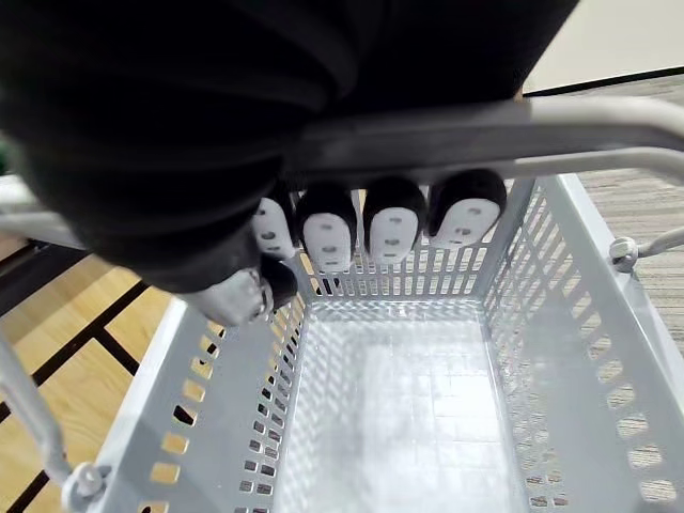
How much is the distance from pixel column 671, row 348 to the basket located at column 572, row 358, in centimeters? About 7.2 cm
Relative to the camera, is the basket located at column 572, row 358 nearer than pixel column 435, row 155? No
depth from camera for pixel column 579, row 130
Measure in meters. About 0.065 m
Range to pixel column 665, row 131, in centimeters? About 6.3 cm
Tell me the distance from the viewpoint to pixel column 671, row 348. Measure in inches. About 5.6 in
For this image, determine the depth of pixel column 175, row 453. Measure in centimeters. About 18.4 cm
